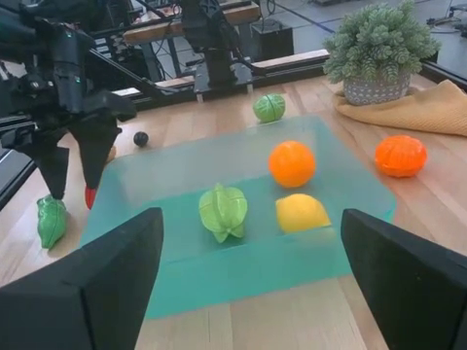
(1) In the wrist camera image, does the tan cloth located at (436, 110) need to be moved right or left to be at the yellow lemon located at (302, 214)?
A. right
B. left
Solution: B
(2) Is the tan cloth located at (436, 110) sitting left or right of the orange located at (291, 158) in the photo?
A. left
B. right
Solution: B
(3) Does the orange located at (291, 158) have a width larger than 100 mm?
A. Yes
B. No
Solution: B
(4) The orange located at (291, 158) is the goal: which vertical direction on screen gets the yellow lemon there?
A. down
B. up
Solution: B
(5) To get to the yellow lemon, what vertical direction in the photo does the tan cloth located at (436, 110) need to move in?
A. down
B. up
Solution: A
